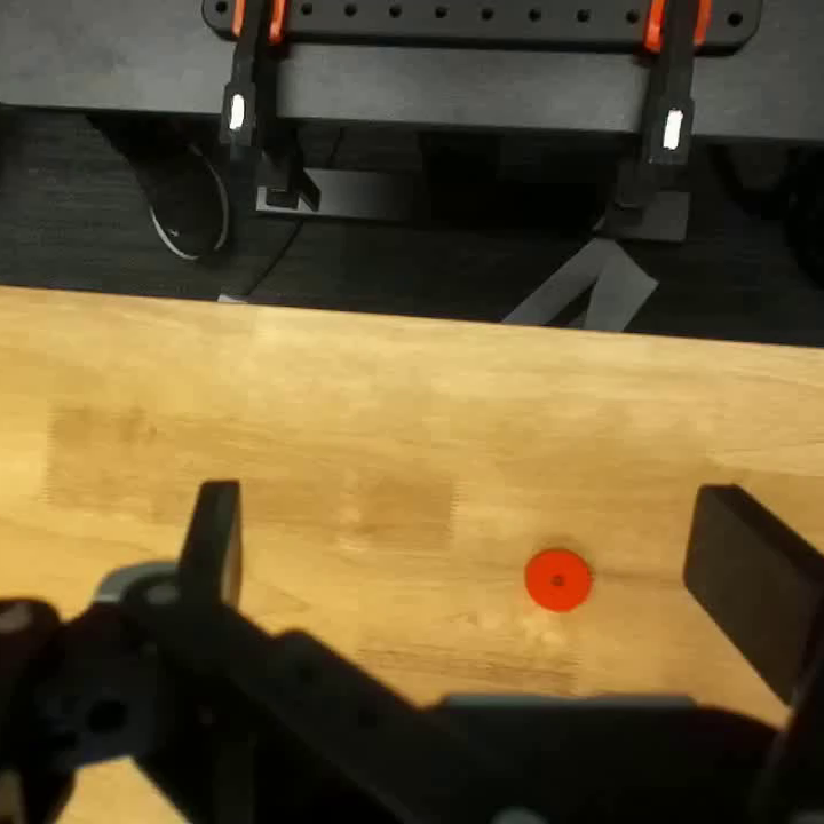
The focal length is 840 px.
the single orange disc measured width:
3.9cm
the single orange disc distance from viewpoint:
49.9cm
3D distance between the table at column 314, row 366 and the single orange disc at column 557, row 581:
19.6cm
